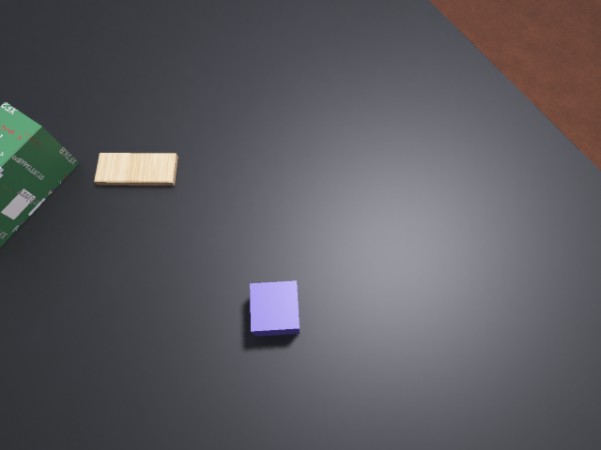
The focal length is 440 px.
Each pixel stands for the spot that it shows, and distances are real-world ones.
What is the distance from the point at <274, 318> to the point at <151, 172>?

About 13 centimetres.

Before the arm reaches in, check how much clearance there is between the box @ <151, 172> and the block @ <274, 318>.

About 9 centimetres.

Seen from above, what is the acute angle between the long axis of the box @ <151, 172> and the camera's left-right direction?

About 1°.

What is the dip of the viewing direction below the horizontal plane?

About 70°.

